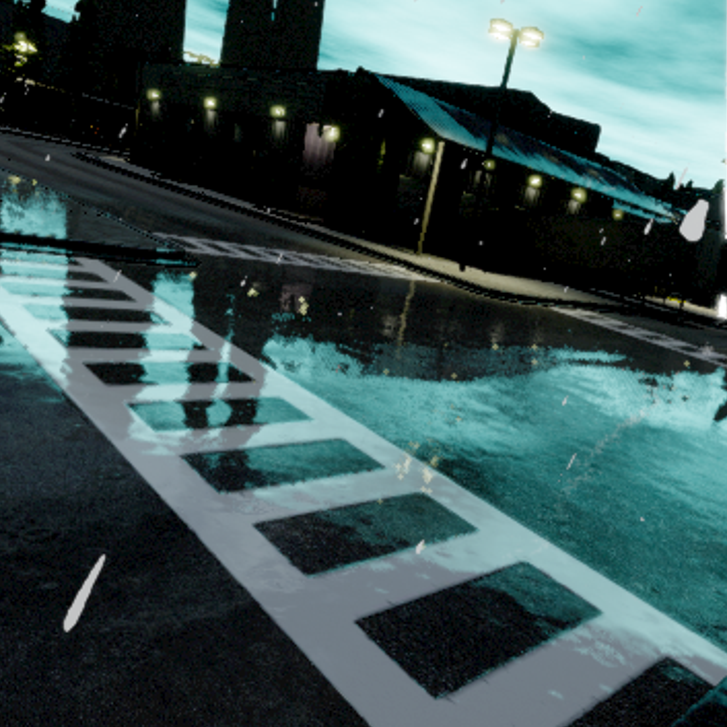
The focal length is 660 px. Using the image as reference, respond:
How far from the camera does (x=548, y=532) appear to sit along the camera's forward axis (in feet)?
20.3

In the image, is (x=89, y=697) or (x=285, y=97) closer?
(x=89, y=697)

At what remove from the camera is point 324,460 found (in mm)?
6975

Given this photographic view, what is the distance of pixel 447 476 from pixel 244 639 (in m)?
3.45

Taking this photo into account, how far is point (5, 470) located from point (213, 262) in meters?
13.2

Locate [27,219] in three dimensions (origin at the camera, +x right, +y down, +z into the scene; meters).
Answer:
(-7.70, -3.32, 17.17)

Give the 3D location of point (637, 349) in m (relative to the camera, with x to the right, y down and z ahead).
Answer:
(8.49, -0.44, 19.36)

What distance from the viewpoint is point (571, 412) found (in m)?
10.6

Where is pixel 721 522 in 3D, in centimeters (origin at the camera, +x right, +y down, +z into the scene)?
(424, 188, 716)

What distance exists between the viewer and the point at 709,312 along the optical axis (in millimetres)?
40394

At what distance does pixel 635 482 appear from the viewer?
26.0ft

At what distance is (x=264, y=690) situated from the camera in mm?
3714

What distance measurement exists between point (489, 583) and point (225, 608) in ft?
6.67

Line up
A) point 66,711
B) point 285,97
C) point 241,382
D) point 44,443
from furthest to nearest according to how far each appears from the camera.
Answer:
point 285,97 > point 241,382 > point 44,443 > point 66,711

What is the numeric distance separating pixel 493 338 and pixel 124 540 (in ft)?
39.9

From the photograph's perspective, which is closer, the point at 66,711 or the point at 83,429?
the point at 66,711

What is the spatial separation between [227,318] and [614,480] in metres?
7.53

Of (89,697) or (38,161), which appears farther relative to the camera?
(38,161)

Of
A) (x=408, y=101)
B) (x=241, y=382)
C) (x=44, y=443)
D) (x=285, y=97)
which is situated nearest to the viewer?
(x=44, y=443)

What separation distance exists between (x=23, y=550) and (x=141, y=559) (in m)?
0.71

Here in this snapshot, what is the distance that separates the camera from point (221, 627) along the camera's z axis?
13.8ft

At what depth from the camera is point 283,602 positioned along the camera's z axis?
178 inches

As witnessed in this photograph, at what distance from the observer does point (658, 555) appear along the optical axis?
6069 millimetres
